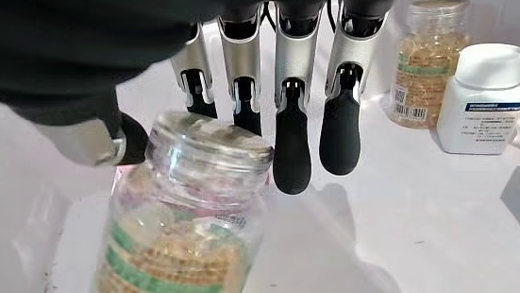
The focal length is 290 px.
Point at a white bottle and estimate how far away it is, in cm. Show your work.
Pixel: (481, 99)
Edge pixels: (470, 154), (497, 44)
Size in the image = √((497 - 470)² + (154 - 44)²) = 113 px
Physical size ≈ 7.4 cm
Depth = focal length · physical size / size in the image = 290 · 7.4 / 113 = 19.0 cm
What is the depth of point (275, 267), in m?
0.169
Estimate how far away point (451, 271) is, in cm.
14.9
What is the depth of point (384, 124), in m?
0.257
